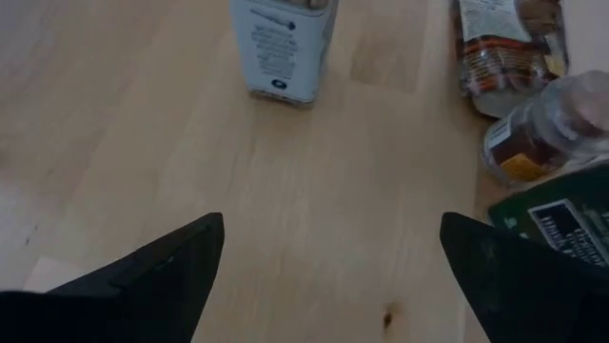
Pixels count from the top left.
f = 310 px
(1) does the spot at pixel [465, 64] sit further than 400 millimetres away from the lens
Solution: nope
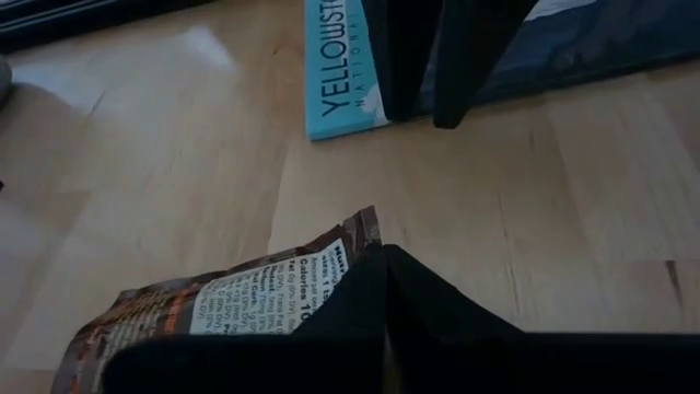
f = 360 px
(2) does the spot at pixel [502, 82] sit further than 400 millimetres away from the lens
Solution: nope
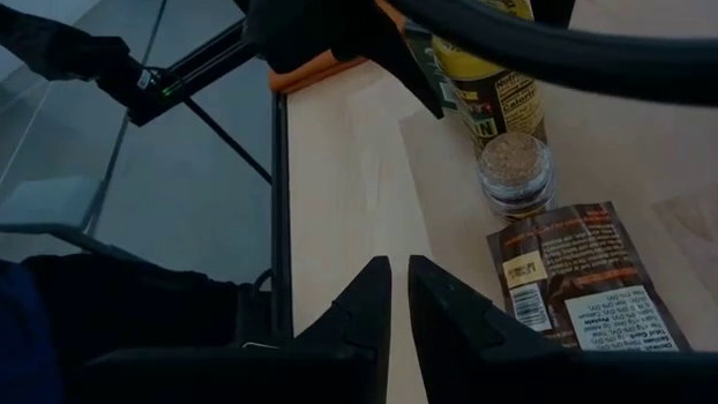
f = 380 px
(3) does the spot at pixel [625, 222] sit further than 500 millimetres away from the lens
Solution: nope
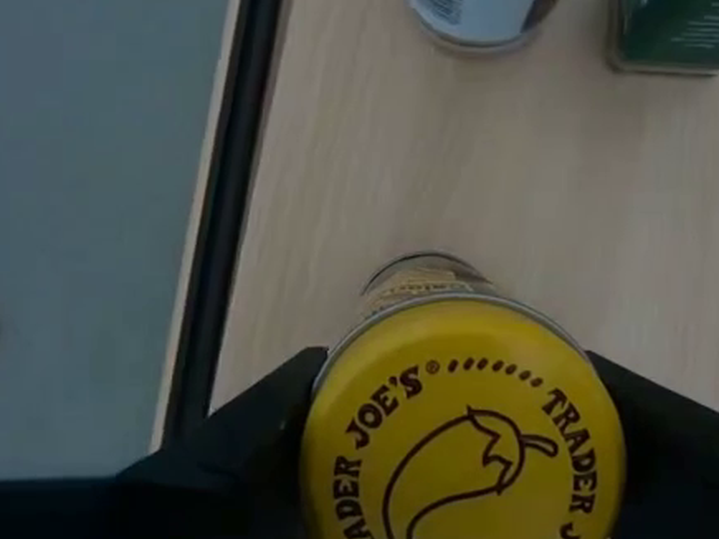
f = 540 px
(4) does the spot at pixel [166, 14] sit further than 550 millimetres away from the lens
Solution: yep
